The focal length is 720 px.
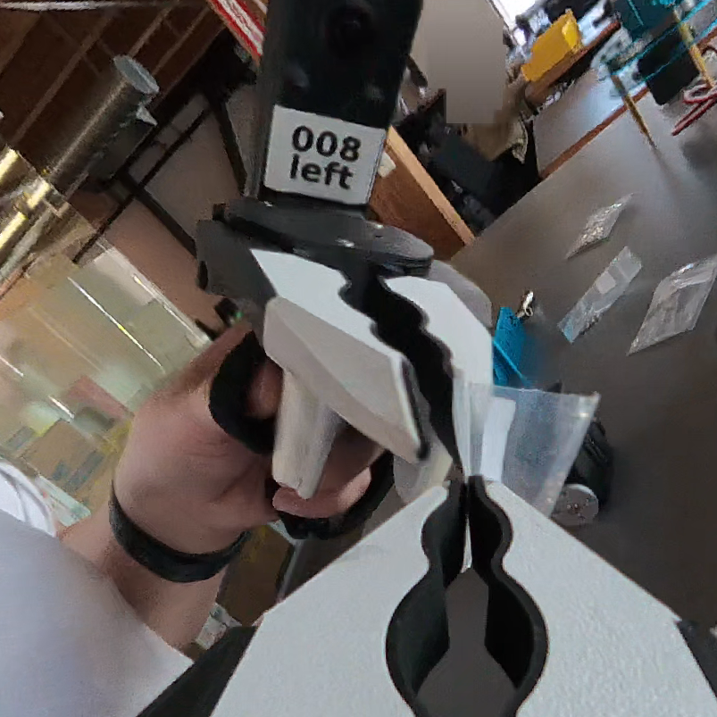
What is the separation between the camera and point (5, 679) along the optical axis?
245 millimetres

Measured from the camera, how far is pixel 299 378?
19.4cm

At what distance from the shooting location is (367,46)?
0.269 metres

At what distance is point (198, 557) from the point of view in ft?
1.000
